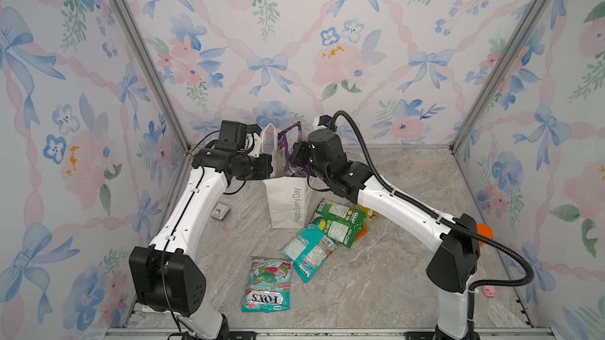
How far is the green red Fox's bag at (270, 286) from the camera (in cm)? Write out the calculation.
Physical size ≈ 13.4 cm
Edge pixels: (247, 284), (292, 287)
Size in the image = √((292 − 247)² + (287 − 284)²) = 45 px
Focal length ≈ 280 px
Distance from the camera = focal length × physical size / size in the image = 280 × 13.4 / 45 = 83.4 cm
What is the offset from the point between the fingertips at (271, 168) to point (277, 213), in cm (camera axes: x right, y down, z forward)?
1.2, 14.2, 7.2
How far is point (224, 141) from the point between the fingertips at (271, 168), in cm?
22.6
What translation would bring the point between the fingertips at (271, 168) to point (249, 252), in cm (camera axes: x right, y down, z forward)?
-8.2, 27.1, 9.7
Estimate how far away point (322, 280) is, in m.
0.871
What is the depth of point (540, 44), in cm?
82.7
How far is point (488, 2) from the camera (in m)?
0.834
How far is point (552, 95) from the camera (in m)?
0.786
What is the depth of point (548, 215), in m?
0.792
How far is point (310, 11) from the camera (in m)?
0.862
